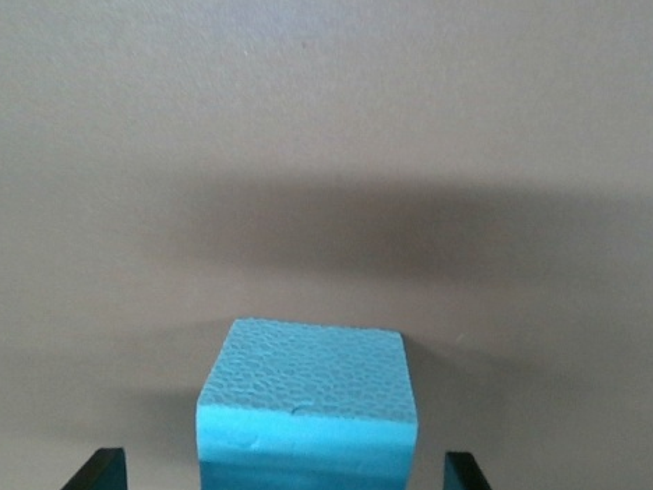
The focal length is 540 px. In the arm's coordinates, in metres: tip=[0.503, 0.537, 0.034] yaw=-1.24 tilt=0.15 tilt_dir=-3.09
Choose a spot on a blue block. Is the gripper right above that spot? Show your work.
Blue block: at (307, 476)
Where the gripper would land: (290, 464)
Error right in the picture ≈ 0.007 m
Error up in the picture ≈ 0.008 m, after correcting for the viewing angle (in raw pixels, the point is below the landing spot)
Picture right, in the arm's axes = (cos(yaw), sin(yaw)) = (cos(-1.24), sin(-1.24)) = (0.325, -0.946)
Picture up, in the arm's axes = (-sin(yaw), cos(yaw)) = (0.946, 0.325)
Move = error right * picture right + error up * picture up = 0.007 * (0.325, -0.946) + 0.008 * (0.946, 0.325) = (0.010, -0.004) m
Goal = tip + move = (0.503, 0.537) + (0.010, -0.004) = (0.513, 0.533) m
Length of the move = sqrt(0.010^2 + (-0.004)^2) = 0.011 m
Lined up (within 0.02 m)? 0.011 < 0.02, so yes
